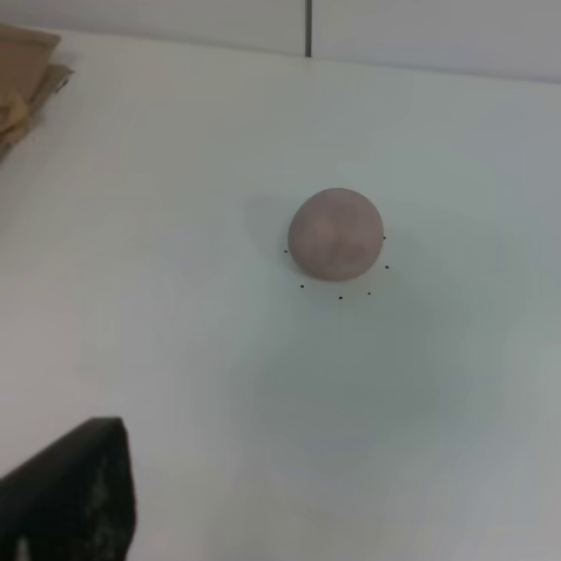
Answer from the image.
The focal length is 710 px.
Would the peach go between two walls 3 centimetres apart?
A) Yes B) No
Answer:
B
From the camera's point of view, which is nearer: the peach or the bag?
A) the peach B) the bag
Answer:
A
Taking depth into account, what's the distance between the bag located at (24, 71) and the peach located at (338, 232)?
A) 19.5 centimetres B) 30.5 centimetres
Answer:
B
